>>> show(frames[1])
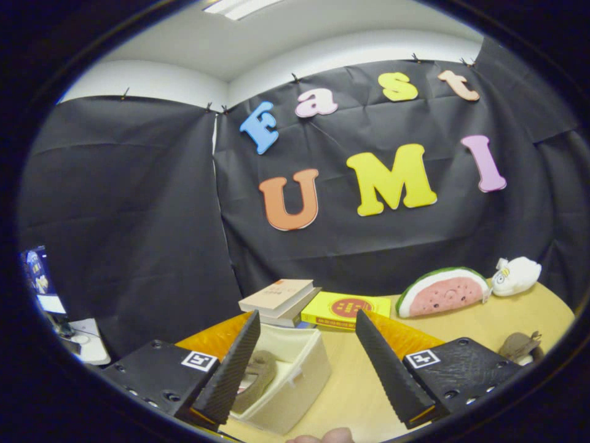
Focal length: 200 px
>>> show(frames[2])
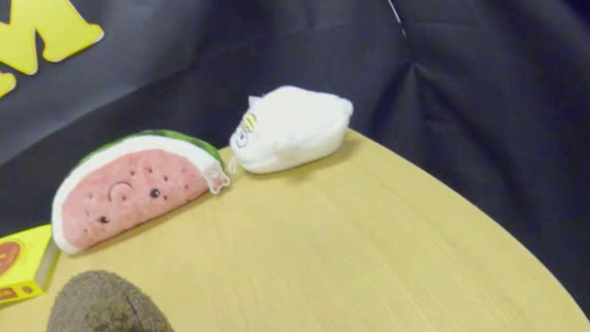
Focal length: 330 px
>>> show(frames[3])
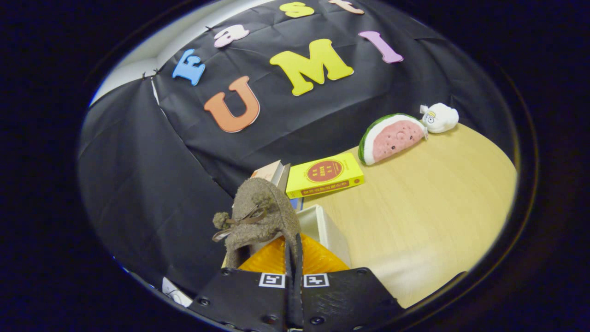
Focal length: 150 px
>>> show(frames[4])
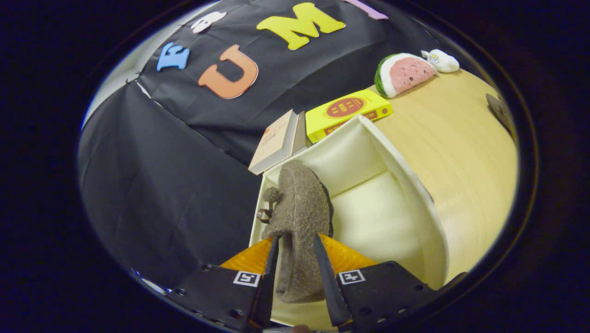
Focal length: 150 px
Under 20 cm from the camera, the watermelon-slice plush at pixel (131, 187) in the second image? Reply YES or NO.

NO.

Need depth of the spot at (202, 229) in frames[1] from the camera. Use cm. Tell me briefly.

106.5 cm.

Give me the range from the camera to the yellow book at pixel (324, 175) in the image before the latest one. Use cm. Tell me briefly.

50.2 cm from the camera.

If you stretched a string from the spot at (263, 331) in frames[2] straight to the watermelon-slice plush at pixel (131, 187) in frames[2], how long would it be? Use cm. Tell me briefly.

Around 32.3 cm, point to point.

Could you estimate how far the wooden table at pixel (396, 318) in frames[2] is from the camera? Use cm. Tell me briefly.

Maybe 27.1 cm.

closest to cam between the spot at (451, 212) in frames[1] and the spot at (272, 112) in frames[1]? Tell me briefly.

The spot at (451, 212) in frames[1] is closer.

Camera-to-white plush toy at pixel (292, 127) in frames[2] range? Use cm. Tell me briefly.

Somewhere near 49.9 cm.

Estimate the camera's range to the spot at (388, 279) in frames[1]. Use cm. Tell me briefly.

77.9 cm, roughly.

